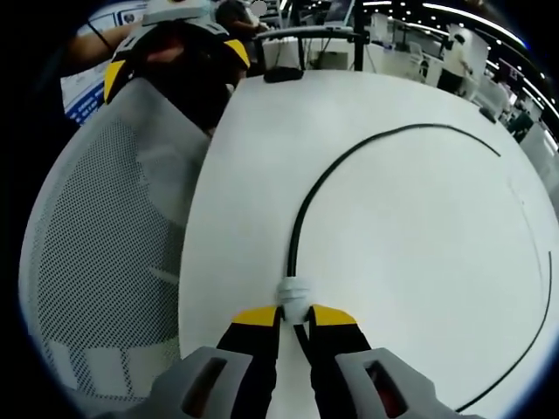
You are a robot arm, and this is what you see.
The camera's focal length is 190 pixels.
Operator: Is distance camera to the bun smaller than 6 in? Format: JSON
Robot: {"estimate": null}
